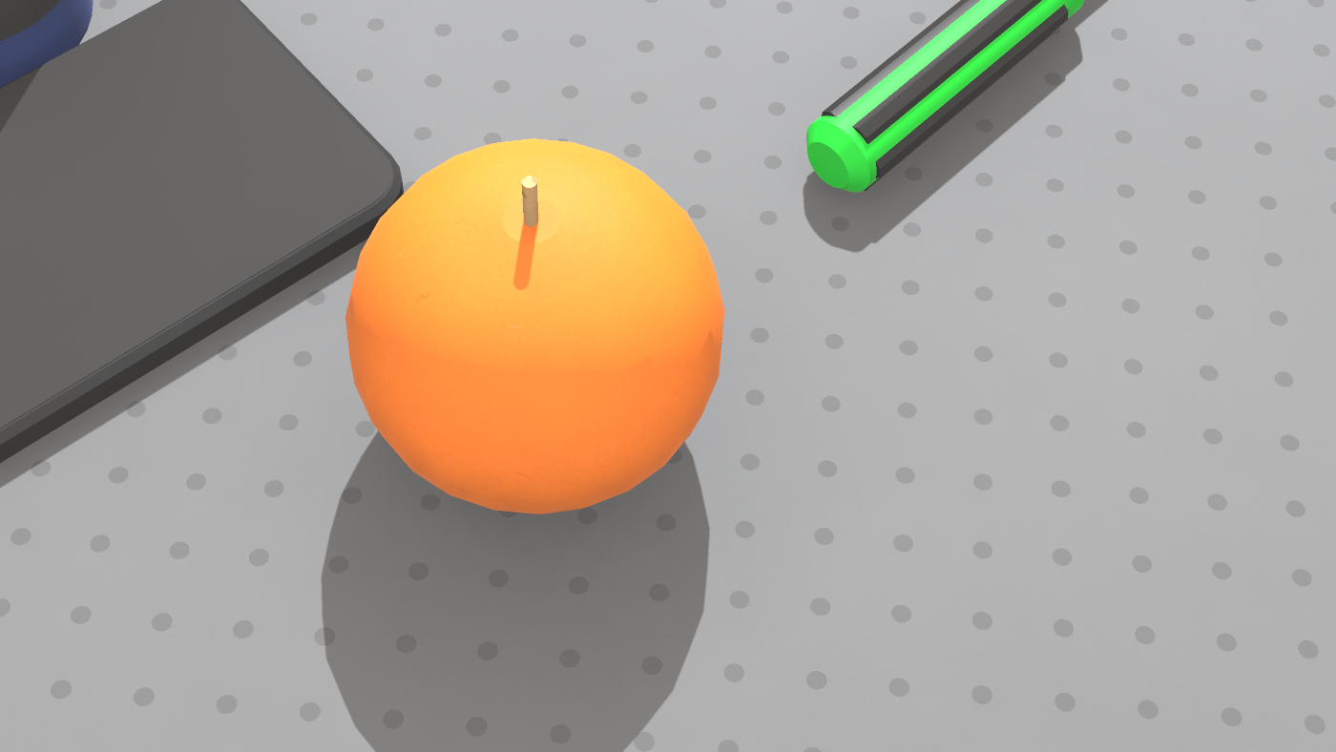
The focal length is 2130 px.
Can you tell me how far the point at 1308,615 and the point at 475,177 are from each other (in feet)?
0.552

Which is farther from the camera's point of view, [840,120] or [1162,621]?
[840,120]

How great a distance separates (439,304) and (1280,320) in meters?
0.173

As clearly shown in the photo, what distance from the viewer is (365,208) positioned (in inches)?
16.52

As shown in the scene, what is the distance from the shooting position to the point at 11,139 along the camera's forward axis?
1.400 feet

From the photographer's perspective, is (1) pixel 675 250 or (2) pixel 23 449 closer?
(1) pixel 675 250

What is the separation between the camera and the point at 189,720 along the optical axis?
36.7cm

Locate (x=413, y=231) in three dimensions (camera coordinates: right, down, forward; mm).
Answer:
(-43, -24, 356)

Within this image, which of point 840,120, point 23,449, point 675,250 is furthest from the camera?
point 840,120

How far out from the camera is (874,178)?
0.427 meters

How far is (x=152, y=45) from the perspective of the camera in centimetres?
44.2

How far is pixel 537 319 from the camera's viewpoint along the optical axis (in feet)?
1.133

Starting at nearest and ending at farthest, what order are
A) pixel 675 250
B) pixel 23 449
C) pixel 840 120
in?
pixel 675 250
pixel 23 449
pixel 840 120

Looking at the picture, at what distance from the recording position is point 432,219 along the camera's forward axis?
0.356 meters

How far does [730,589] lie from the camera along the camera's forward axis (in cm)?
38.4

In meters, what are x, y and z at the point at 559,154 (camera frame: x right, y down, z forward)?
(-0.019, -0.038, 0.365)

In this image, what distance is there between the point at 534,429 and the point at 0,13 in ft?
0.521

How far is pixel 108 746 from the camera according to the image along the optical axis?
0.364 m

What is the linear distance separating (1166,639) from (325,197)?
181 millimetres

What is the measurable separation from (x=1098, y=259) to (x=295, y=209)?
6.30 inches

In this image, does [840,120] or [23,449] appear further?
[840,120]

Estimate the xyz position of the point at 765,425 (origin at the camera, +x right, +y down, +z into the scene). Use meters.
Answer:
(0.019, 0.009, 0.403)

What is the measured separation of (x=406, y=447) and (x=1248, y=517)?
6.14 inches
